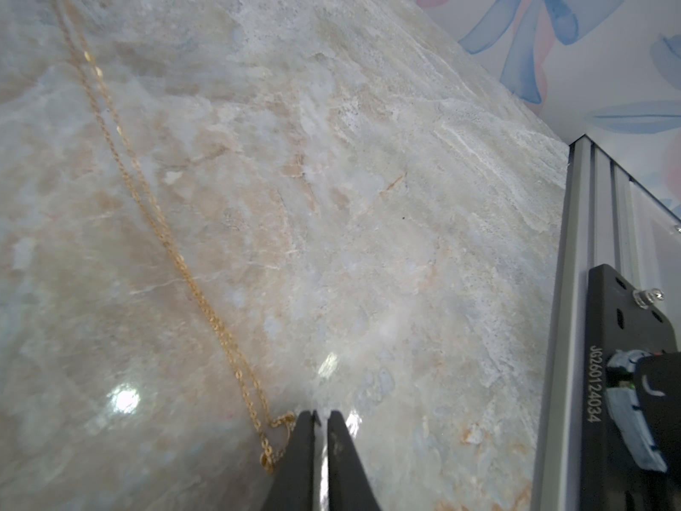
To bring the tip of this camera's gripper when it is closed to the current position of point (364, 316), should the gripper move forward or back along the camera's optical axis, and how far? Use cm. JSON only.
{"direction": "forward", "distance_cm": 3.5}

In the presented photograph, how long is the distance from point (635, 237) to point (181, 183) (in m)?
0.381

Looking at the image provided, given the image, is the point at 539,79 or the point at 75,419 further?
the point at 539,79

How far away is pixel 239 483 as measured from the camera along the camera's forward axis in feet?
0.281

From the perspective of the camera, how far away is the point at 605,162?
13.49 inches

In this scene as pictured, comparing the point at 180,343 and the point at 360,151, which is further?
the point at 360,151

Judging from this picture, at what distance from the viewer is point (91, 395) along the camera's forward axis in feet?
0.258

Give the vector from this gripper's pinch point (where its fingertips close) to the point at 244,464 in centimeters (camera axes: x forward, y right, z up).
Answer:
(-0.6, -2.4, -1.1)

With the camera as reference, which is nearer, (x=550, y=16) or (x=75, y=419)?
(x=75, y=419)

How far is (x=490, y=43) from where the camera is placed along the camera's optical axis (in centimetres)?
34.4

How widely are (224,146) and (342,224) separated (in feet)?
0.221

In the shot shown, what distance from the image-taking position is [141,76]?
0.429ft

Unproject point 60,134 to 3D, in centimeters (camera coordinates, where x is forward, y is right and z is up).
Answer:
(10.4, -10.9, 4.4)

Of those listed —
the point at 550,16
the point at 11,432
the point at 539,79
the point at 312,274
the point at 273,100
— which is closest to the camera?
the point at 11,432

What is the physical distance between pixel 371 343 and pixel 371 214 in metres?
0.065

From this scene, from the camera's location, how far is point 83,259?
0.091m

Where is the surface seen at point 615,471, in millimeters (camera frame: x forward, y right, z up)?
(142, 129, -95)

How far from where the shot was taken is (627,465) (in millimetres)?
146

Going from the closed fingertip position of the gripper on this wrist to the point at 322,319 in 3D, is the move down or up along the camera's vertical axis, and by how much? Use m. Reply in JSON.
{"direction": "up", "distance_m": 0.026}

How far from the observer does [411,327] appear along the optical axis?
0.454ft

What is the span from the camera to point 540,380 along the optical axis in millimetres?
161

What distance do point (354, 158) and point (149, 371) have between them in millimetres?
140

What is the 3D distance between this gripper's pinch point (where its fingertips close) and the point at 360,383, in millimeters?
26

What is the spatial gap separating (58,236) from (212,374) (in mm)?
69

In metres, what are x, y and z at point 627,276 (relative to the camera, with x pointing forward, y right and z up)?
(0.246, 0.231, -0.016)

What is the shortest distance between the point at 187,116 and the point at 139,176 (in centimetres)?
3.9

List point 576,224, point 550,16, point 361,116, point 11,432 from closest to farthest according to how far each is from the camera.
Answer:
point 11,432
point 361,116
point 576,224
point 550,16
